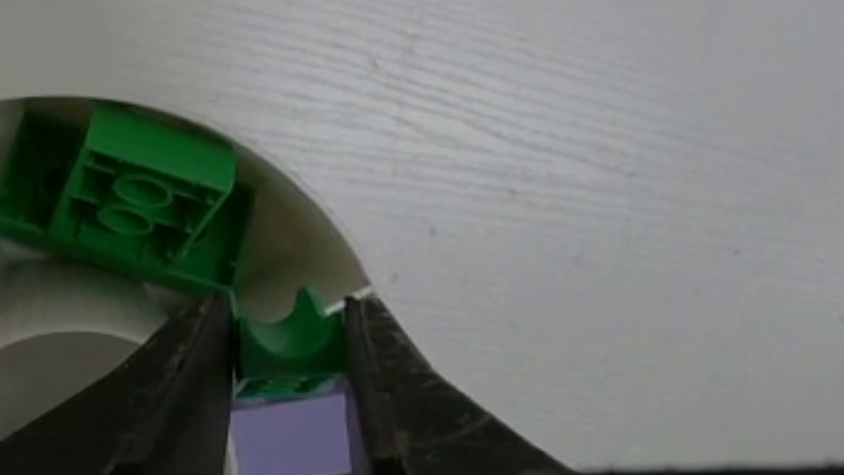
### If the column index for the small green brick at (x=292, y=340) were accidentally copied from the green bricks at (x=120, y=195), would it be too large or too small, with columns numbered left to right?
Too small

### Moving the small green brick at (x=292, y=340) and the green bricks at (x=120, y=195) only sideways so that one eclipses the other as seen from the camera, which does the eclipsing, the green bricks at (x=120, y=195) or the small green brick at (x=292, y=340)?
The small green brick

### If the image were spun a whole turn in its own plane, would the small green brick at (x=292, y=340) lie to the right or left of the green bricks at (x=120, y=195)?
Right

